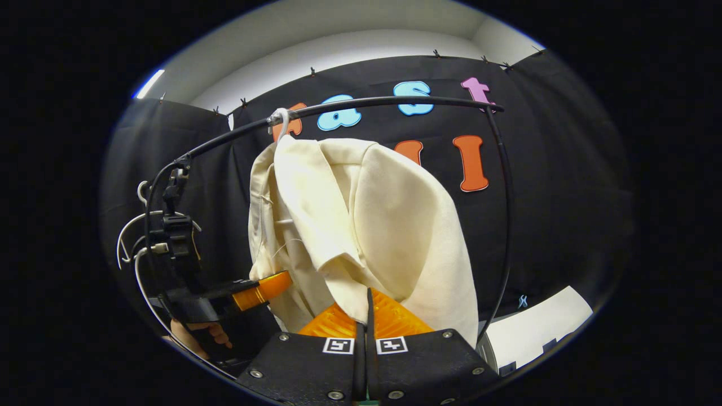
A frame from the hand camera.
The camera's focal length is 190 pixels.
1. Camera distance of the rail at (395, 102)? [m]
approximately 0.245 m
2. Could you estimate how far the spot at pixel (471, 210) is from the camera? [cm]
approximately 79.9 cm
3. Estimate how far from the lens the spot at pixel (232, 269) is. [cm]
approximately 76.4 cm
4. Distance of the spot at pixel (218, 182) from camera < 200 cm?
yes
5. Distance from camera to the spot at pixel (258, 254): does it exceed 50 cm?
no
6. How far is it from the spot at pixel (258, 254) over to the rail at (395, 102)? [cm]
approximately 35.7 cm
